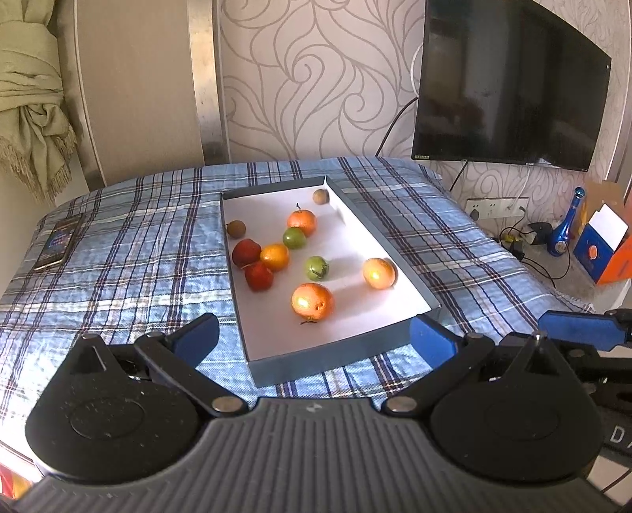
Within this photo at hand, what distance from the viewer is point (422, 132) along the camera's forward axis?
64.0 centimetres

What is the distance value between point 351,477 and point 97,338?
94 mm

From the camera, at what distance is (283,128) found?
0.67 m

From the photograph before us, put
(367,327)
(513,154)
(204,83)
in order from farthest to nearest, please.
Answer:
(513,154)
(204,83)
(367,327)

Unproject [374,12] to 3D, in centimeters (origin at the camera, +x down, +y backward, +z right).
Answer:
(-54.9, -51.3, 13.7)

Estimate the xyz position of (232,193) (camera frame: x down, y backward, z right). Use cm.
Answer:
(-8.2, -42.7, -12.4)

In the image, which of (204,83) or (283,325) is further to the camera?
(204,83)

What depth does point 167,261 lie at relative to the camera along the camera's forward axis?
35.8 centimetres

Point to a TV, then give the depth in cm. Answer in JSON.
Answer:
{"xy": [510, 83], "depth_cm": 57.2}

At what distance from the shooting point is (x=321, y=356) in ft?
0.72

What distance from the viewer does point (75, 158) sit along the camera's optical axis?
20.46 inches

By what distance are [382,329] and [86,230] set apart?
0.53 m

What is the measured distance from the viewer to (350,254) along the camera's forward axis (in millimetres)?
363

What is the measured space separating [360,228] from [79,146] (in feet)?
2.22

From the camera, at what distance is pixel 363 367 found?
9.38 inches

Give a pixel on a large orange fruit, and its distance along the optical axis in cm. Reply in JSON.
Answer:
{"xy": [312, 302], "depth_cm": 25.8}

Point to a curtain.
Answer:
[32, 107]

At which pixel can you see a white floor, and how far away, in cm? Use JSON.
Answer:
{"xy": [361, 314], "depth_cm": 28.5}

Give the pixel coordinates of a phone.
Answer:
(57, 245)

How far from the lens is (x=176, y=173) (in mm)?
526

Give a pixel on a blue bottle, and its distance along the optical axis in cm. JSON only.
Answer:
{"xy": [563, 233], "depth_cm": 87.5}

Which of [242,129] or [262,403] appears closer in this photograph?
[262,403]

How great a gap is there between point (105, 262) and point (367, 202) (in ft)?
1.39
